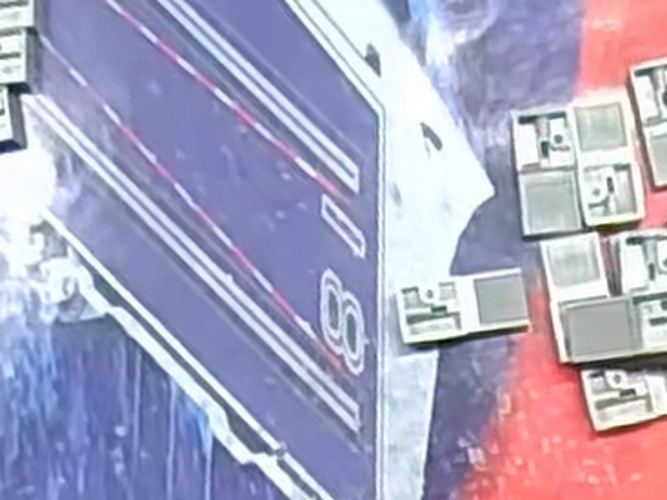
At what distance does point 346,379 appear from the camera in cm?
28.8

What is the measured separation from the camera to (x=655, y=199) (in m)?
0.29

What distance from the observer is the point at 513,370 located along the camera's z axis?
0.930 feet

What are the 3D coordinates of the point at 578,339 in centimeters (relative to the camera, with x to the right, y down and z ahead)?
(5.3, 1.9, 27.8)

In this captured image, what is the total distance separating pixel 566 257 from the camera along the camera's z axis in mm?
285

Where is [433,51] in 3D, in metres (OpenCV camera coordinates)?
(0.023, -0.045, 0.303)

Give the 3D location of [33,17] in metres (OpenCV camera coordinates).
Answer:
(-0.069, -0.054, 0.314)

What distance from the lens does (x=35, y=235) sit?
30.4 centimetres

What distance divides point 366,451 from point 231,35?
10.2 cm

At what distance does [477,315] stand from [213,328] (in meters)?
0.06

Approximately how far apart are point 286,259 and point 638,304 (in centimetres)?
7.9

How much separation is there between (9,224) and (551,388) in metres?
0.13

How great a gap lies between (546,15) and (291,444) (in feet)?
0.37

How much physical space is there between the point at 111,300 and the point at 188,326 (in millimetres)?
18

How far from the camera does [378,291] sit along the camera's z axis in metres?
0.29

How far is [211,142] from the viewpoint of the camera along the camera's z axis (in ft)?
1.00

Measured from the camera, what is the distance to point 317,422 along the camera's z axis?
0.29 m

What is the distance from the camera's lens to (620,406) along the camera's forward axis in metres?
0.28
